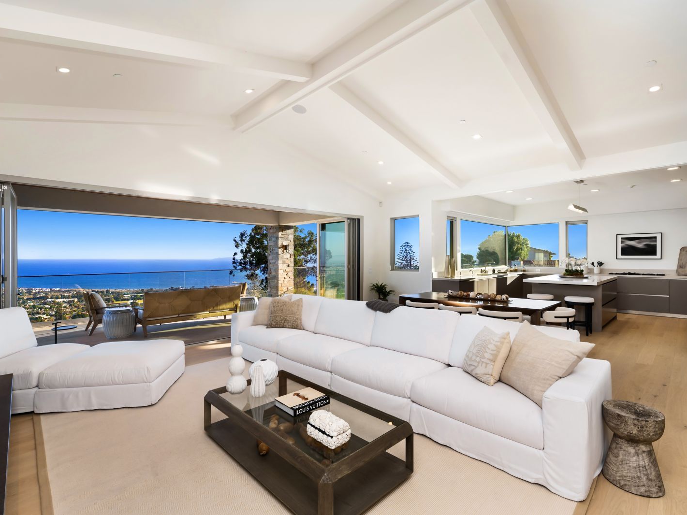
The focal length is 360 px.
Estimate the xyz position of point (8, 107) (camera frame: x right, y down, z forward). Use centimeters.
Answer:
(-336, -150, 355)

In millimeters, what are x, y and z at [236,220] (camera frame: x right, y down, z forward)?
(-2390, -823, 8035)

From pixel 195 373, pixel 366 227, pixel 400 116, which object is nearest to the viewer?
pixel 195 373

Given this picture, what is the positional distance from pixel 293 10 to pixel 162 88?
1886 mm

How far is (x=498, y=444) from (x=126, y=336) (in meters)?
5.66

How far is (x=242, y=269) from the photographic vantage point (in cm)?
974

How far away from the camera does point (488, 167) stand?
6149mm

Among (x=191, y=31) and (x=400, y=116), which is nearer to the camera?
(x=191, y=31)

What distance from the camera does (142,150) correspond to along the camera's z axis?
4.56 m

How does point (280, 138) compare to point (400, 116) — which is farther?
point (280, 138)

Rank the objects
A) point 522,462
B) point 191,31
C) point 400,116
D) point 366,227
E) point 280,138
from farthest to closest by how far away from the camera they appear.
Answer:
point 366,227 > point 280,138 > point 400,116 > point 191,31 > point 522,462

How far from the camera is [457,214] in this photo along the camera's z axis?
26.1ft

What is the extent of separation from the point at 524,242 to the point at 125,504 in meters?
9.99

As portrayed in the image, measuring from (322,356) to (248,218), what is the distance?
5.58 m

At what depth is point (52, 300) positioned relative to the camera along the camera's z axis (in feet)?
20.9

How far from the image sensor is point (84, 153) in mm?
4090

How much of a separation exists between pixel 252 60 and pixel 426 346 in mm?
3058

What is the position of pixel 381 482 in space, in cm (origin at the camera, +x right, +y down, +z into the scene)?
(21, 125, 202)

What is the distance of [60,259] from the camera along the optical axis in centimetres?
749

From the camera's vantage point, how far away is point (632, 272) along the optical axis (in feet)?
26.1

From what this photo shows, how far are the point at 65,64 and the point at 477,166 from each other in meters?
5.57

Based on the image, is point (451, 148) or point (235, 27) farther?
point (451, 148)

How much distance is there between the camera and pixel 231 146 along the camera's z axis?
5480 millimetres
